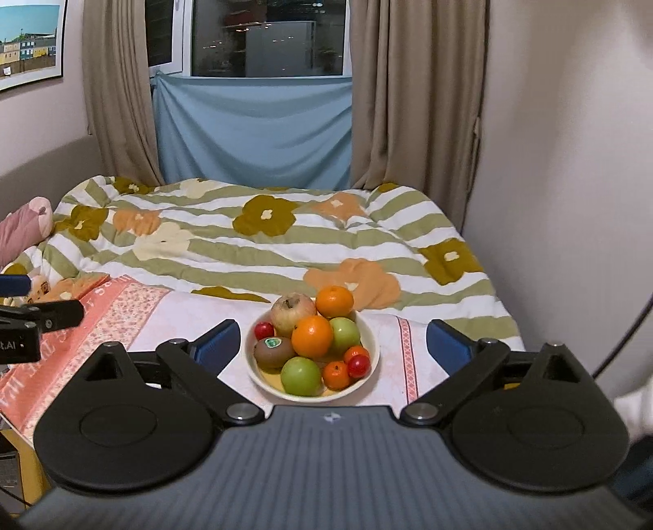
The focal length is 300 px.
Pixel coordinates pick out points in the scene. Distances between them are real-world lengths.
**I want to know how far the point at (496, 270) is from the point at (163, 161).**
185.5 cm

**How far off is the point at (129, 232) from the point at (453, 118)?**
152.2 cm

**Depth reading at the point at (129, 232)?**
102.0 cm

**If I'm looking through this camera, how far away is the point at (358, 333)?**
43.1 cm

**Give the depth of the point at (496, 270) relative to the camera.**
117.1 cm

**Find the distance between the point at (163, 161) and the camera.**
155.8 cm

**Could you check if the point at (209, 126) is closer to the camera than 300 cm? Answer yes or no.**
yes

